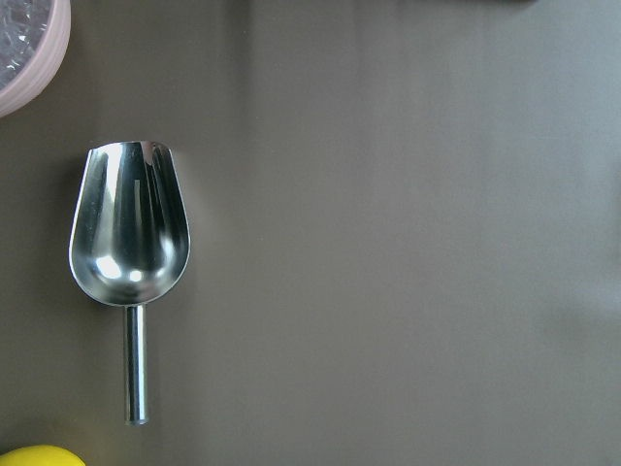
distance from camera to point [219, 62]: 41.8cm
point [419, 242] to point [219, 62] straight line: 25.6cm
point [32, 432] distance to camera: 40.6cm
